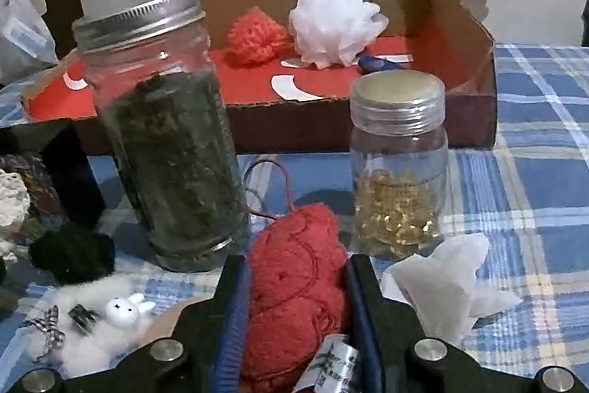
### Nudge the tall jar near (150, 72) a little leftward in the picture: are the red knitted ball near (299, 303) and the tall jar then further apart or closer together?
further apart

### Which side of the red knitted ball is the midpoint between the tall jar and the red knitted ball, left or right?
left

